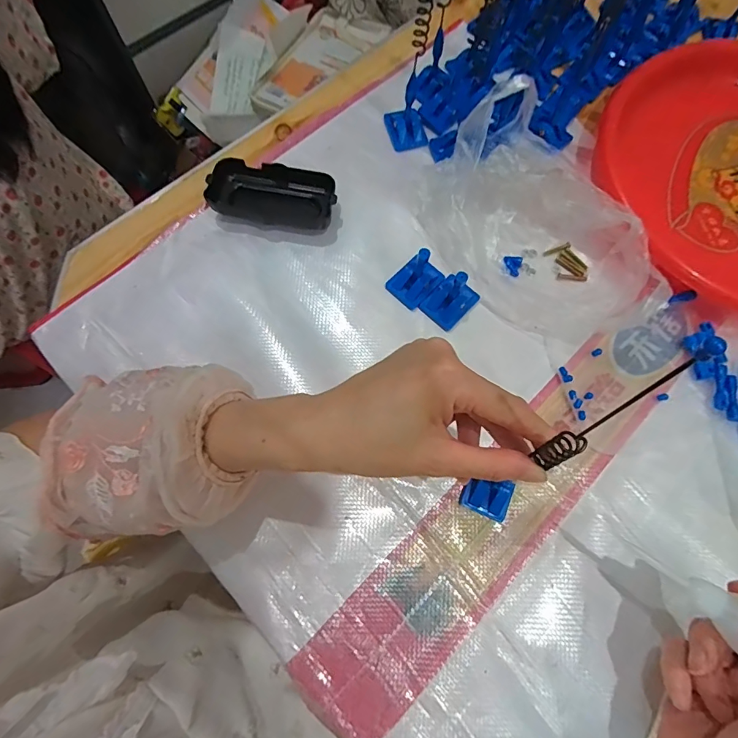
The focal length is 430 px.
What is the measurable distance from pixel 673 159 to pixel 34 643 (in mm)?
635

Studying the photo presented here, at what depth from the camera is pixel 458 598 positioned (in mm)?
307

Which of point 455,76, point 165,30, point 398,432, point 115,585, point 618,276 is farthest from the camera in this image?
point 165,30

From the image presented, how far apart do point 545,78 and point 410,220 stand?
0.745 ft

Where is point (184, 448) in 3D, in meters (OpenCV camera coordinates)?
(-0.101, 0.043, 0.237)

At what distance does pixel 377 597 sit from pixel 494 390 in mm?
183

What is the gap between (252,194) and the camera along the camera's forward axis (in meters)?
0.40

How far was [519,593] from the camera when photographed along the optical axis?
0.31 m

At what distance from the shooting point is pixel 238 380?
0.951ft

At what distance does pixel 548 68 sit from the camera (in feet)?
1.50

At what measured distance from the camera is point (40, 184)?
0.60 metres

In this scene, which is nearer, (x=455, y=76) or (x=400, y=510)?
(x=400, y=510)

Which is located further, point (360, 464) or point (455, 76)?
point (455, 76)

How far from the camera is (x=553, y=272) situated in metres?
0.39

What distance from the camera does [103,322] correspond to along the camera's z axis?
36.0 cm

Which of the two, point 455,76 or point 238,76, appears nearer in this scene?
point 455,76

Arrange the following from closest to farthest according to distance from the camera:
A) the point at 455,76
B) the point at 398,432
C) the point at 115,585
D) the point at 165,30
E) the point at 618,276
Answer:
the point at 398,432 → the point at 115,585 → the point at 618,276 → the point at 455,76 → the point at 165,30

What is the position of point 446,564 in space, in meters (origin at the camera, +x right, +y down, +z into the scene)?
(0.056, 0.142, 0.314)

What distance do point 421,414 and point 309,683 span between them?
212 mm

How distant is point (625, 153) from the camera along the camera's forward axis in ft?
1.36

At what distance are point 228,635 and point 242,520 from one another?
0.13 meters

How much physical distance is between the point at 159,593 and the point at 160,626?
0.06 metres

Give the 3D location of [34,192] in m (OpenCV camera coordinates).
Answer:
(-0.461, -0.243, 0.596)
